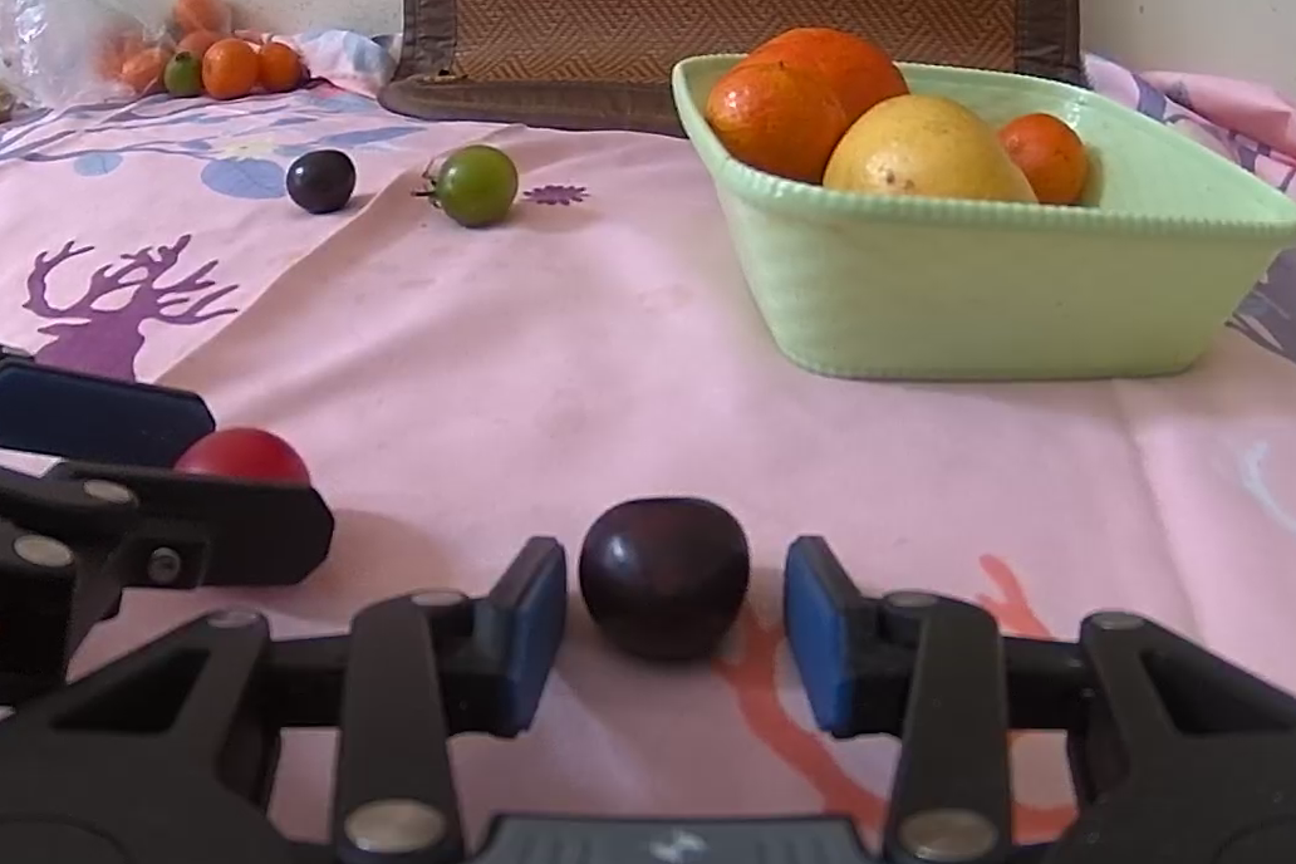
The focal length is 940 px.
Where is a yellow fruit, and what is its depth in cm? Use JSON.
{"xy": [924, 151], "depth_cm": 22.1}
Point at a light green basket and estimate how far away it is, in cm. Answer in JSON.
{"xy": [981, 299], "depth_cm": 21.6}
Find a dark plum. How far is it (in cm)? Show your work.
Location: (663, 578)
Endpoints: (664, 497), (664, 663)
Size in the image = 663 − 497 = 166 px
True size ≈ 2.8 cm
Distance from the camera = focal length × true size / size in the image = 940 × 2.8 / 166 = 15.9 cm
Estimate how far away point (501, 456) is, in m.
0.204
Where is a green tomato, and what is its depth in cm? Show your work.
Location: (479, 186)
Endpoints: (447, 156), (508, 217)
Size in the image = √((508 − 447)² + (217 − 156)²) = 86 px
True size ≈ 3.1 cm
Distance from the camera = focal length × true size / size in the image = 940 × 3.1 / 86 = 33.9 cm
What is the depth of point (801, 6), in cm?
48.9
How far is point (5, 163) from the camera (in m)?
0.384
